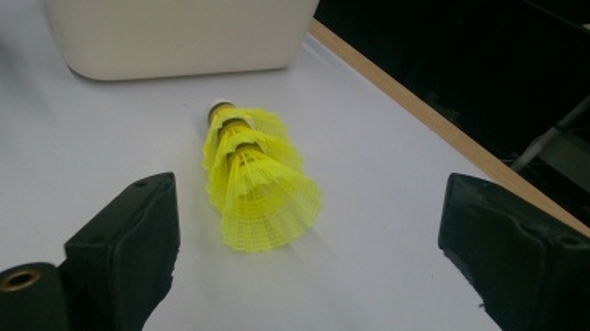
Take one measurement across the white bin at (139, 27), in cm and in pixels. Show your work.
Physical size ≈ 23.2 cm
Edges: (50, 28), (306, 28)
Apparent size = 306 − 50 = 256 px
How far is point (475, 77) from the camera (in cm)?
142.2
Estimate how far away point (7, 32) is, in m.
0.304
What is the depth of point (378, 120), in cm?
39.0
